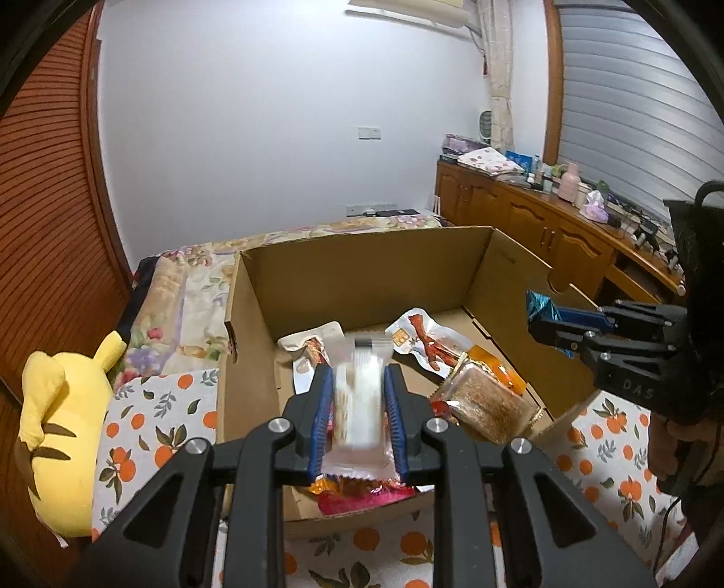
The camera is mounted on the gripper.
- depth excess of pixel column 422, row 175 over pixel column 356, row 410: 76.6 in
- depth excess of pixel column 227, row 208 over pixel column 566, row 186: 20.8 in
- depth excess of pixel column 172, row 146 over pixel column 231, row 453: 49.1 in
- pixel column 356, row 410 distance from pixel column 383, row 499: 5.0 in
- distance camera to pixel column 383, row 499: 6.9 in
